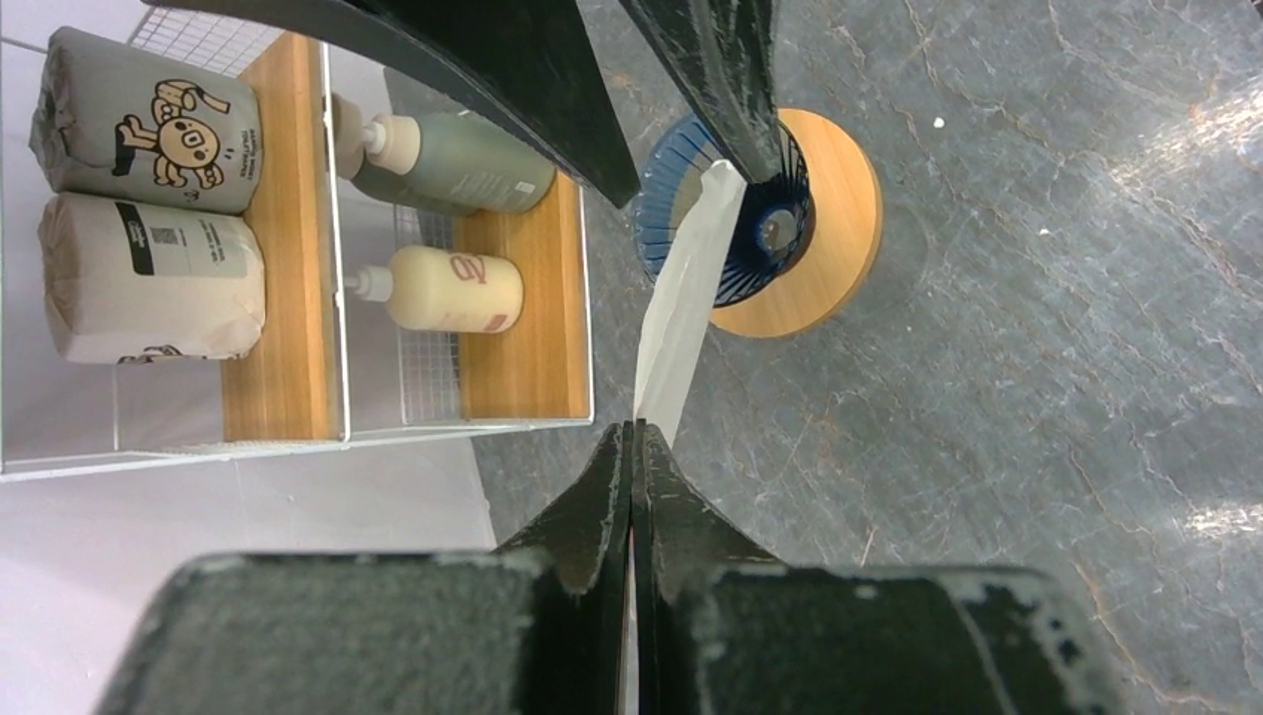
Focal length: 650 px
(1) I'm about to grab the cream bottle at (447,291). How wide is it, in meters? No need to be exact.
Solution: Probably around 0.08 m.
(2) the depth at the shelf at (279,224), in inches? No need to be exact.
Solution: About 18 in.
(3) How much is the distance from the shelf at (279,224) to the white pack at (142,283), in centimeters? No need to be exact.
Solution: Estimated: 9 cm.
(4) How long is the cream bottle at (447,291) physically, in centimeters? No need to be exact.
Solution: Approximately 16 cm.
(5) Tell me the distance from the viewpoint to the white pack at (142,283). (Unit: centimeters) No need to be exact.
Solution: It's roughly 41 cm from the lens.
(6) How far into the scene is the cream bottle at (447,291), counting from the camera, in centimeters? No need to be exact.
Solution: Close to 58 cm.
